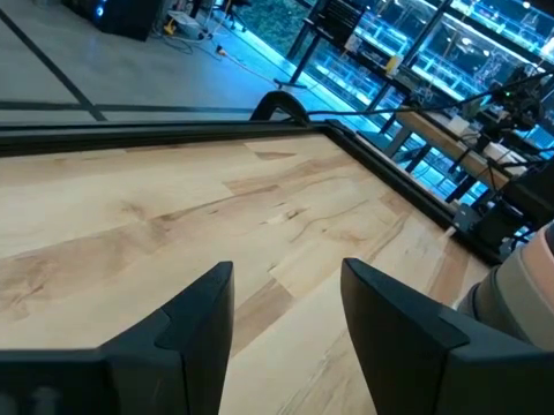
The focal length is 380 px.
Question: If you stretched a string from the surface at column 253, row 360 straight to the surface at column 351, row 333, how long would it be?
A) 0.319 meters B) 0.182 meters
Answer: B) 0.182 meters

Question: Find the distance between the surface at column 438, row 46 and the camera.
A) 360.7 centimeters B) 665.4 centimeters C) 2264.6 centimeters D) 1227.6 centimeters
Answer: A) 360.7 centimeters

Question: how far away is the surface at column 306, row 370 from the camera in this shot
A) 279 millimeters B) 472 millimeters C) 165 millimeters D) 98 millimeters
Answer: A) 279 millimeters

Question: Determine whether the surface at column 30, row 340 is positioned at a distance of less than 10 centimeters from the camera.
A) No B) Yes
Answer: A) No

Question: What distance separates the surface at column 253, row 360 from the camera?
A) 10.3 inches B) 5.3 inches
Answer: A) 10.3 inches

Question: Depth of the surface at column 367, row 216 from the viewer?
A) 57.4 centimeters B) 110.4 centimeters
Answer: A) 57.4 centimeters

